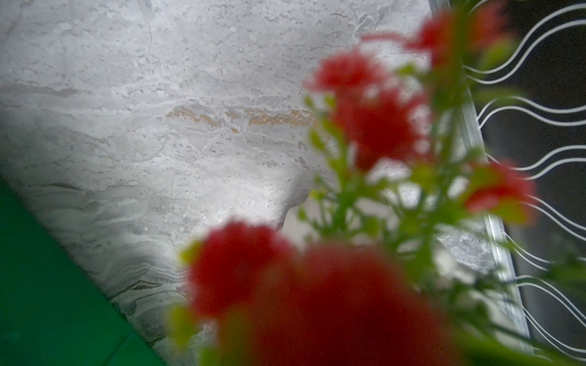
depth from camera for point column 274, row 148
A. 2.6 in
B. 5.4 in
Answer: B.
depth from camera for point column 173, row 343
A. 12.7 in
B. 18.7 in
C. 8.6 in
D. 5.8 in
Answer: D.
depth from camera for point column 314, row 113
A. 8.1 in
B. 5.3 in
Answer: B.
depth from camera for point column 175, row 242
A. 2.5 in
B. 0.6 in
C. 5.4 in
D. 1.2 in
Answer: C.
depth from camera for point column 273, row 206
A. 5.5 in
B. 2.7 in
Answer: A.
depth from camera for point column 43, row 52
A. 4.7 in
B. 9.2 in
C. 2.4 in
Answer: A.
